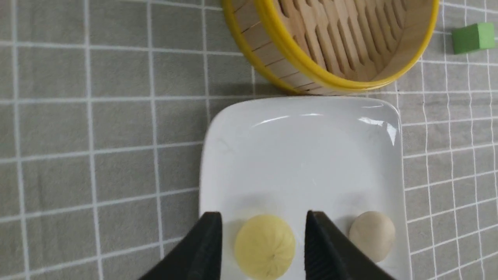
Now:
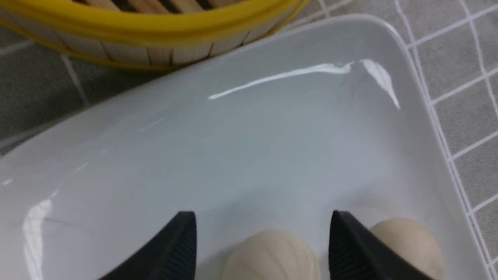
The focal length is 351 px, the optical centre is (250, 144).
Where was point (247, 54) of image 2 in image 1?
[337, 99]
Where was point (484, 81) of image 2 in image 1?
[425, 156]
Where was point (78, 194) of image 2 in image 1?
[241, 136]
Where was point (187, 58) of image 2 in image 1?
[313, 92]
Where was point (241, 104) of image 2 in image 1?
[321, 122]
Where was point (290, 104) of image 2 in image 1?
[342, 131]
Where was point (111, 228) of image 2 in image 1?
[247, 160]
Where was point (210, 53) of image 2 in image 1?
[322, 94]
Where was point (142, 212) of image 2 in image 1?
[262, 158]
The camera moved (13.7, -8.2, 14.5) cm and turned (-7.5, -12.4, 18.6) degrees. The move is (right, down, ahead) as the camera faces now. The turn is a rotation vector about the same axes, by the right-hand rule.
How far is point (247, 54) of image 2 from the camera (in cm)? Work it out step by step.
Match in image 1: (337, 99)
Lens distortion: small
Without the rotation = (337, 99) rotated by (7.5, 12.4, -18.6) degrees = (397, 5)
Shift in x = 397 - 247 = 150 px
Pixels from centre = 397 - 250 = 147 px
Depth = (focal length * move right - pixels from centre * move ahead) / shift = (351 * 13.7 - 147 * 14.5) / 150 = (4808.7 - 2131.5) / 150 = 2677.2 / 150 = 17.8 cm
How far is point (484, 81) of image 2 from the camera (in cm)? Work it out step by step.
Match in image 1: (425, 156)
Lens distortion: small
Without the rotation = (425, 156) rotated by (7.5, 12.4, -18.6) degrees = (521, 29)
Shift in y = 29 - 81 = -52 px
Pixels from centre = 29 - 144 = -115 px
Depth = (focal length * move down - pixels from centre * move ahead) / shift = (351 * (-8.2) - (-115) * 14.5) / (-52) = (-2878.2 - (-1667.5)) / (-52) = -1210.7 / (-52) = 23.3 cm
